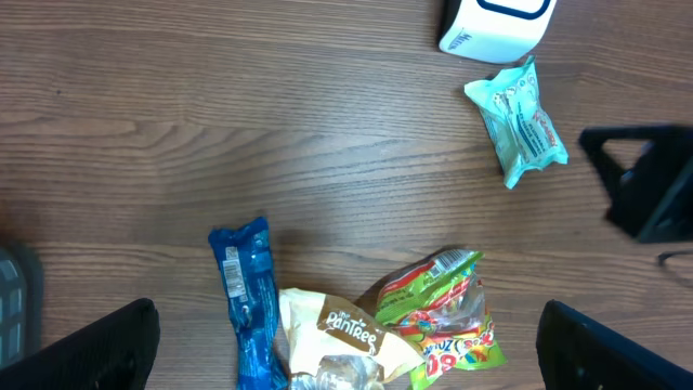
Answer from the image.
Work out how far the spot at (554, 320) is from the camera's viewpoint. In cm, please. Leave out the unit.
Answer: 8.3
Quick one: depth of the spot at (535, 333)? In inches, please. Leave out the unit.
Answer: 16.6
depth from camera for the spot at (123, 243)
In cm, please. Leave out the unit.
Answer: 35.5
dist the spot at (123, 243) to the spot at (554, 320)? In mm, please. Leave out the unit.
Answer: 390
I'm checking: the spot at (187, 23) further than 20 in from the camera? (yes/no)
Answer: No
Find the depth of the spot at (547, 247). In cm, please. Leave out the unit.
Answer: 41.6
